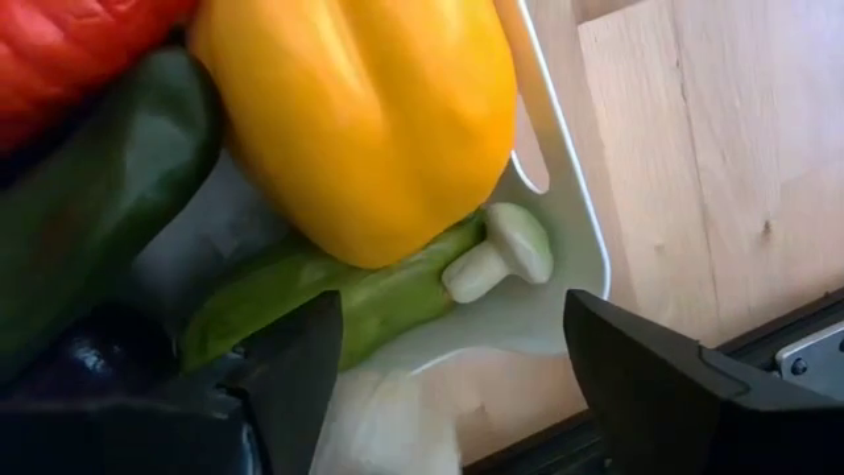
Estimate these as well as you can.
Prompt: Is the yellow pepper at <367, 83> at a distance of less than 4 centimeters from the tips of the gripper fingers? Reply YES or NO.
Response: NO.

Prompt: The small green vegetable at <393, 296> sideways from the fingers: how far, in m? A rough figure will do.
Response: 0.02 meters left.

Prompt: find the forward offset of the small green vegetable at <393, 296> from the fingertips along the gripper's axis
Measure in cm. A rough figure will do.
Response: ~3 centimeters.

